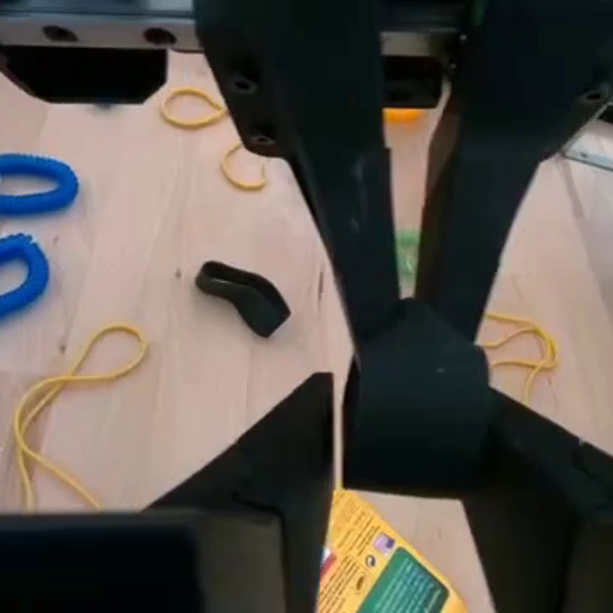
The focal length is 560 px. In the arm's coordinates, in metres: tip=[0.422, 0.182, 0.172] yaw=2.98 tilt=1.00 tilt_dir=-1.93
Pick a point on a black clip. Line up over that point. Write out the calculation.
Black clip: at (232, 283)
Where the gripper would land: (245, 566)
Gap right in the picture ≈ -0.026 m
Gap up in the picture ≈ 0.144 m
Picture right, in the arm's axes = (cos(yaw), sin(yaw)) = (cos(2.98), sin(2.98)) = (-0.987, 0.161)
Picture up, in the arm's axes = (-sin(yaw), cos(yaw)) = (-0.161, -0.987)
Move = gap right * picture right + gap up * picture up = -0.026 * (-0.987, 0.161) + 0.144 * (-0.161, -0.987) = (0.002, -0.146) m
Goal = tip + move = (0.422, 0.182) + (0.002, -0.146) = (0.424, 0.036) m
Length of the move = sqrt(0.002^2 + (-0.146)^2) = 0.146 m
Already lined up (within 0.02 m)? 0.146 >= 0.02, so no
